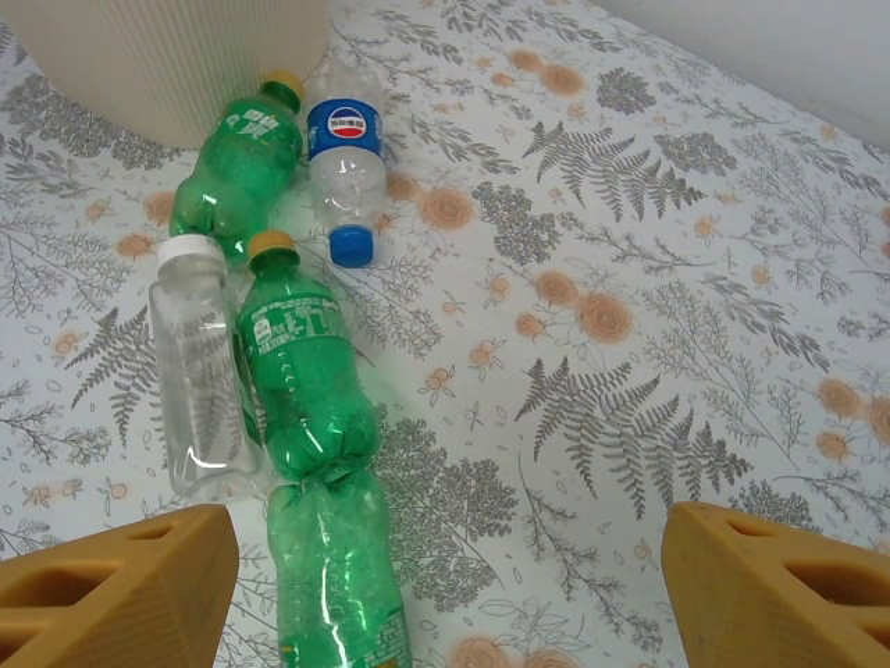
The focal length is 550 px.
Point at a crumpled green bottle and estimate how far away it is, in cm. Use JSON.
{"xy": [334, 571], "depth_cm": 25.5}
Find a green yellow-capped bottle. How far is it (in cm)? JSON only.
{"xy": [237, 160], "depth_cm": 36.4}
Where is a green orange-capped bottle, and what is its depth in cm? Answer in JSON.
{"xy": [306, 369], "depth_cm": 30.0}
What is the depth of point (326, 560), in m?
0.26
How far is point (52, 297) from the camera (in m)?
0.36
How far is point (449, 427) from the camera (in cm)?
35.1
